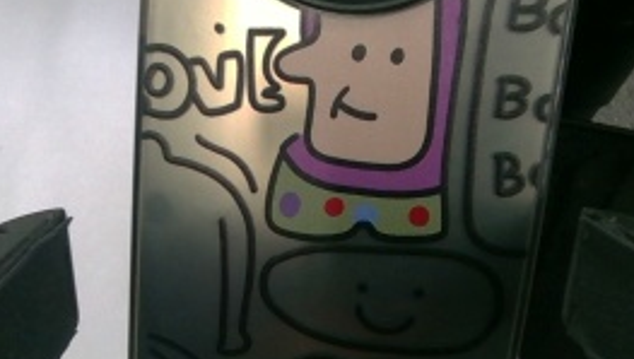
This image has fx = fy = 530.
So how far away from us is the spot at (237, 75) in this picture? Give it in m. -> about 0.101m
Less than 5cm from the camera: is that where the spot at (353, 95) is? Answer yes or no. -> no
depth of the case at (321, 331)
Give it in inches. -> about 4.2in
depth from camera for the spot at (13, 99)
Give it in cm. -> about 20.2cm
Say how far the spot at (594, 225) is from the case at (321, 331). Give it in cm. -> about 5.3cm
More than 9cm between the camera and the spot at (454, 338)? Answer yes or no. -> yes
